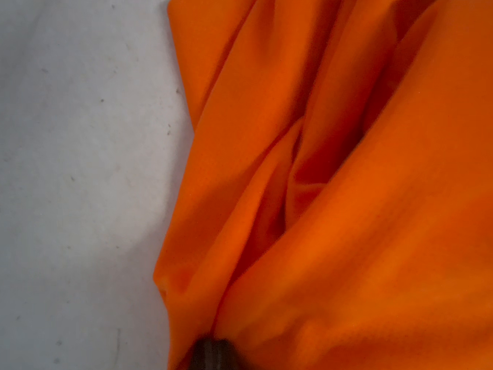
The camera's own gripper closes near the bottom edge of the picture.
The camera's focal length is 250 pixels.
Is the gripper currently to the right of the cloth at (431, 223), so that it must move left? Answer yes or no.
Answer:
no
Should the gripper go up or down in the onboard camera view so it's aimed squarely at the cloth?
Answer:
up
